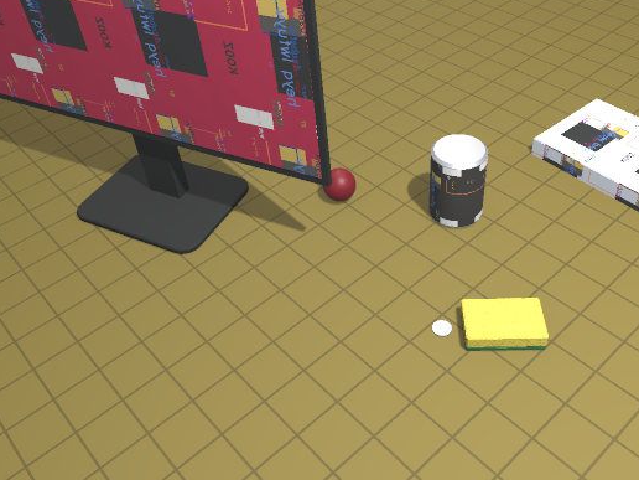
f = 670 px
- depth check: the ball seen at (341, 185) beyond the sponge seen at (503, 324)?
1) Yes
2) No
- 1
- What distance separates the sponge seen at (503, 324) from the can seen at (457, 180)?
1) 20 cm
2) 10 cm
- 1
- Ranking the book seen at (633, 160) and the surface at (229, 444) by distance from the camera, which comes out farther?
1) the surface at (229, 444)
2) the book seen at (633, 160)
- 2
- Figure out whether the surface at (499, 52) or the can seen at (457, 180) is nearer the camera.
1) the can seen at (457, 180)
2) the surface at (499, 52)
- 1
- How far back from the lens is the surface at (214, 194)?
1) 100 cm
2) 146 cm
- 1
